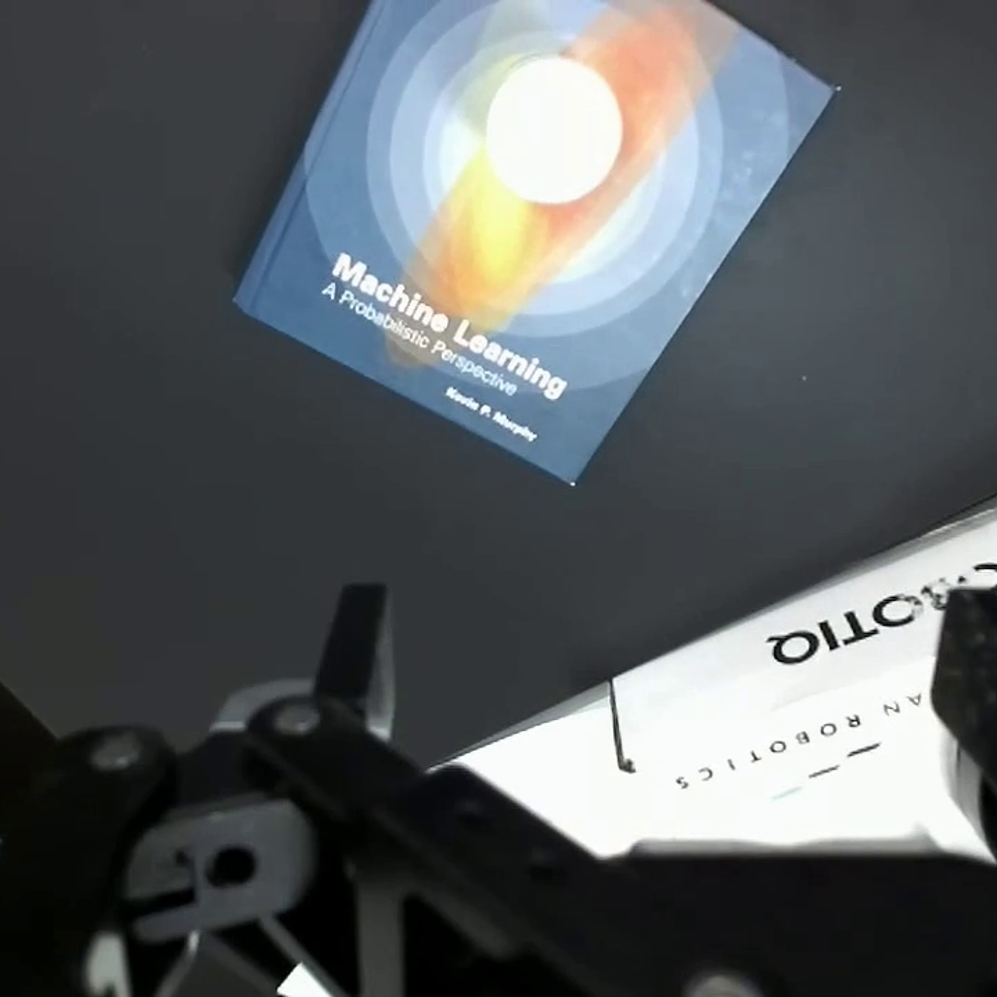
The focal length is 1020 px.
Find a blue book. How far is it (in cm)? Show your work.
Position in the image: (544, 285)
Edges: (335, 84), (708, 280)
Size in the image = √((708 - 335)² + (280 - 84)²) = 421 px
Actual size ≈ 20.6 cm
Distance from the camera = focal length · actual size / size in the image = 1020 · 20.6 / 421 = 49.9 cm
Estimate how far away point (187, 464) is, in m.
0.61
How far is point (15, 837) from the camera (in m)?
0.09
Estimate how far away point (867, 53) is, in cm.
50.9
